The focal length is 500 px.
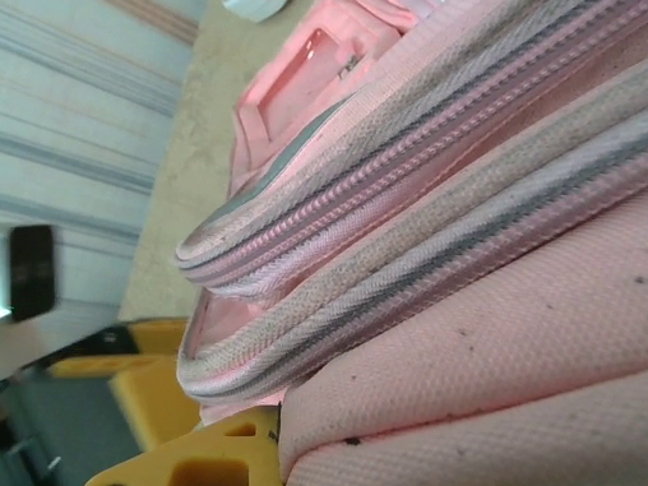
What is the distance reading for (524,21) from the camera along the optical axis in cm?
7.0

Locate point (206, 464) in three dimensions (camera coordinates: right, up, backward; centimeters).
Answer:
(-1.7, -3.2, -7.0)

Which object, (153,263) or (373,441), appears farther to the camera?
(153,263)

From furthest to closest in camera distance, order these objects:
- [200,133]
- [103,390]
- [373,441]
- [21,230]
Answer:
[200,133]
[21,230]
[103,390]
[373,441]

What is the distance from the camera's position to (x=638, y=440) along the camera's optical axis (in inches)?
1.98

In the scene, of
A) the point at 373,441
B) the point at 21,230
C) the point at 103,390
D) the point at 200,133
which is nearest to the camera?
the point at 373,441

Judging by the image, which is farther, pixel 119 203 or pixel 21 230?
pixel 119 203

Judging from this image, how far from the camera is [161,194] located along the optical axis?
0.620 m

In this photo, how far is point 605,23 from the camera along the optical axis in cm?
6.8

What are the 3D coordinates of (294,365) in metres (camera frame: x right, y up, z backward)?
(-0.005, -0.019, -0.076)

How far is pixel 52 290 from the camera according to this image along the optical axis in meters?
0.228

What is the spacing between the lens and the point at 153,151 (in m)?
0.695

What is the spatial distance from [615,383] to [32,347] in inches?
9.31

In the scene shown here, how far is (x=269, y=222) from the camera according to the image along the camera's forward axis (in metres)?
0.081

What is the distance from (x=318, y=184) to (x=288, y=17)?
463 mm

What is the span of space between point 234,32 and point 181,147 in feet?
0.485

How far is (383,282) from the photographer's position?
0.071 meters

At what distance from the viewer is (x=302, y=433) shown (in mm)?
65

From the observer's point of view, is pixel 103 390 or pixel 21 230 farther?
pixel 21 230

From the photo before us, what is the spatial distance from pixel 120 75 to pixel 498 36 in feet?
2.218

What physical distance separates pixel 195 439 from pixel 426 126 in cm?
5.7

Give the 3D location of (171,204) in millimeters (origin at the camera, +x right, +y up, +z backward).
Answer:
(-183, 46, -593)

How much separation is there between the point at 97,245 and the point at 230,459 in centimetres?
67.0
